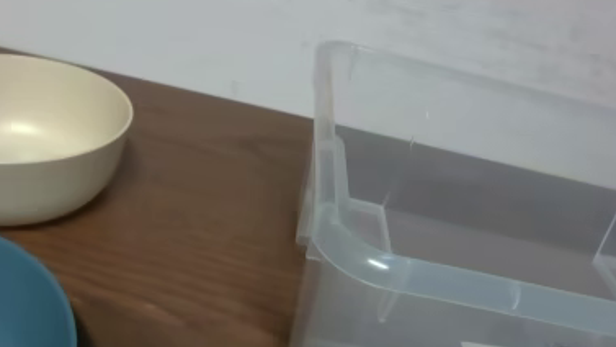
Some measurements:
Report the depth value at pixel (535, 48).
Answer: About 22.1 inches.
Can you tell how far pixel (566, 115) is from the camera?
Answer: About 17.0 inches.
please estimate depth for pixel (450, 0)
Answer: About 21.2 inches.
